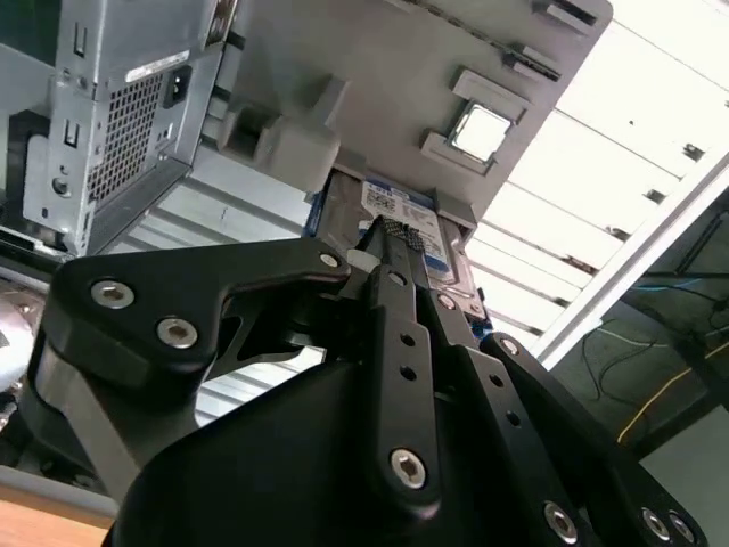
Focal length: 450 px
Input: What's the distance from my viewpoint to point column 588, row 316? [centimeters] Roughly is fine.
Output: 43 cm.
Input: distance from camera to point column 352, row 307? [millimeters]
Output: 116 mm.
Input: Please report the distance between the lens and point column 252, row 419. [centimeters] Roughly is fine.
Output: 7 cm.
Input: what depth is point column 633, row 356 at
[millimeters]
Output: 1506 mm.
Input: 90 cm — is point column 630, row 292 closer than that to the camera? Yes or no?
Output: No.
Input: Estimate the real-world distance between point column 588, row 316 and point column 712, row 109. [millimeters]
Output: 197 mm.
